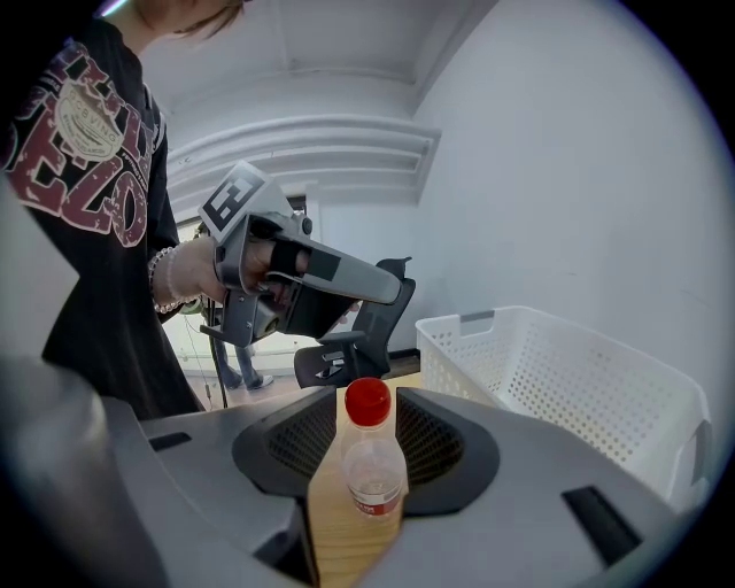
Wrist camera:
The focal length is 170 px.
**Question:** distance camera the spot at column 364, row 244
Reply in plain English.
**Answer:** From the lens, the spot at column 364, row 244 is about 157.5 centimeters away.

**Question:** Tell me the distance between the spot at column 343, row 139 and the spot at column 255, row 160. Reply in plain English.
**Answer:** The straight-line distance between the spot at column 343, row 139 and the spot at column 255, row 160 is 78.4 centimeters.

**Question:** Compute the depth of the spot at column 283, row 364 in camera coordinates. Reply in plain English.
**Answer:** The scene depth at the spot at column 283, row 364 is 174.9 centimeters.

